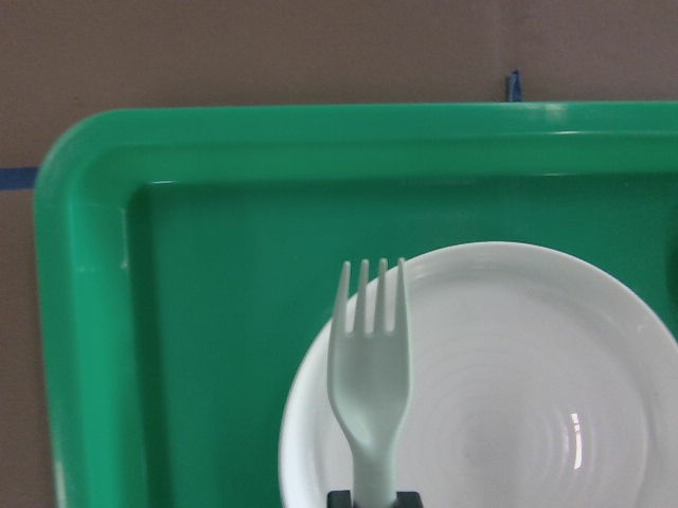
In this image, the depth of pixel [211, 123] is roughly 18.9 centimeters.
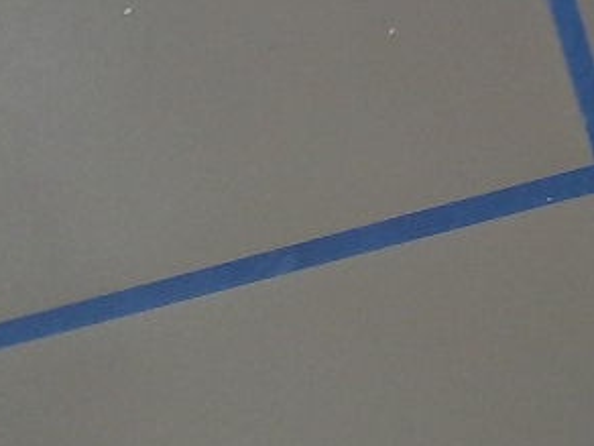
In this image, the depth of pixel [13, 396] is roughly 38.0 centimeters.
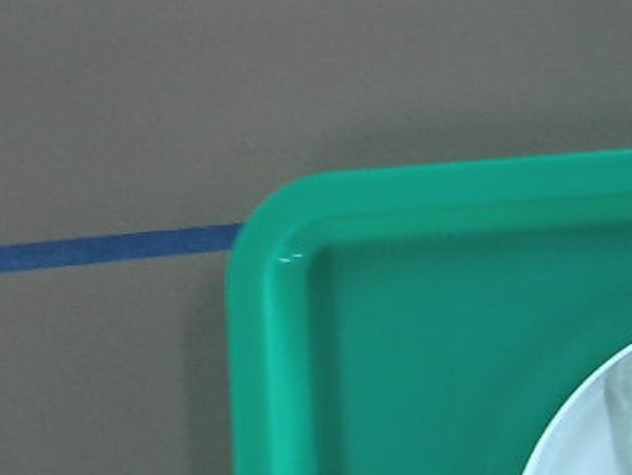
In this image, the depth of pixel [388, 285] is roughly 29.6 centimeters.
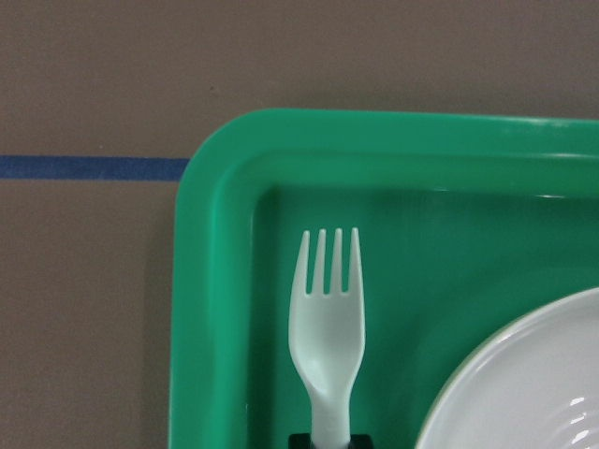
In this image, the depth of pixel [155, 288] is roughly 18.3 centimeters.
